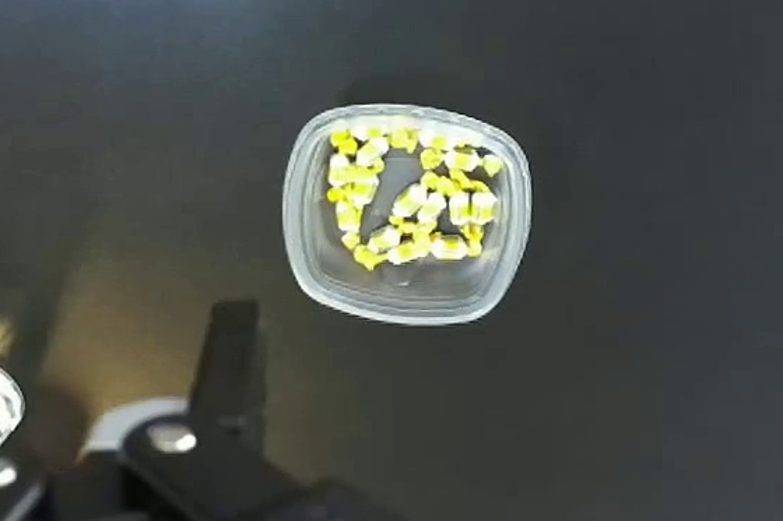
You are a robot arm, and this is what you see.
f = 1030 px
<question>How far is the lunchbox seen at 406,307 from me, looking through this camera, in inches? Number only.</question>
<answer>31.3</answer>
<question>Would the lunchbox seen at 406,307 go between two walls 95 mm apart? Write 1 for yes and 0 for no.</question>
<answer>0</answer>
